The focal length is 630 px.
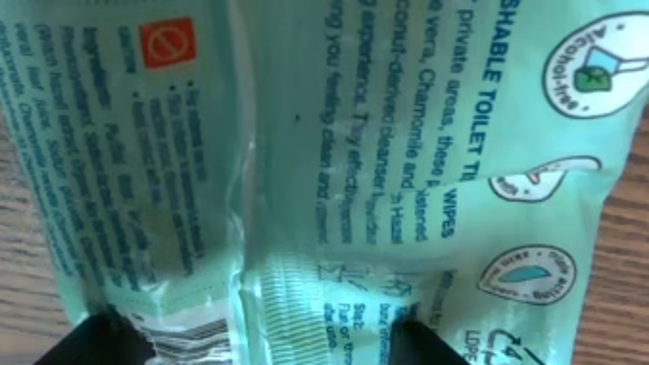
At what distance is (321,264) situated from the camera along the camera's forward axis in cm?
9.0

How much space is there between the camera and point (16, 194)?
95mm

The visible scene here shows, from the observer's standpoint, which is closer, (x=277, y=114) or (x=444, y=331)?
(x=277, y=114)

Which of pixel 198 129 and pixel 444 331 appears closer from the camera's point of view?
pixel 198 129

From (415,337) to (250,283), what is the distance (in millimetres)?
24

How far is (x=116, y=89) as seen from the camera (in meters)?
0.072

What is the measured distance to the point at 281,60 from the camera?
0.238ft

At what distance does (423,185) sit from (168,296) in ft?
0.133

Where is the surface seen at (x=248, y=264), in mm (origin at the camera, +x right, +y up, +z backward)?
(-11, -12, -90)

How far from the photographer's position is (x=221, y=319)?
9.6cm

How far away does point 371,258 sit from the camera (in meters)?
0.090

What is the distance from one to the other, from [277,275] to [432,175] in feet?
0.088

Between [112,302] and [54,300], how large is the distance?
0.022m

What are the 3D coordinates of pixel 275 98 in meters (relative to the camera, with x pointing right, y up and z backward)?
(-0.006, 0.010, -0.075)

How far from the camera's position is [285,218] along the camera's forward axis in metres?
0.085

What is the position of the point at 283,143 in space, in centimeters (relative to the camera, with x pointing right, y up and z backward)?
(-0.5, 0.5, -7.9)

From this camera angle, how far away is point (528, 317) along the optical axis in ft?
0.333

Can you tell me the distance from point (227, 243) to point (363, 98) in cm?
2.9

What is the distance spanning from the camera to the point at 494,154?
0.263 feet
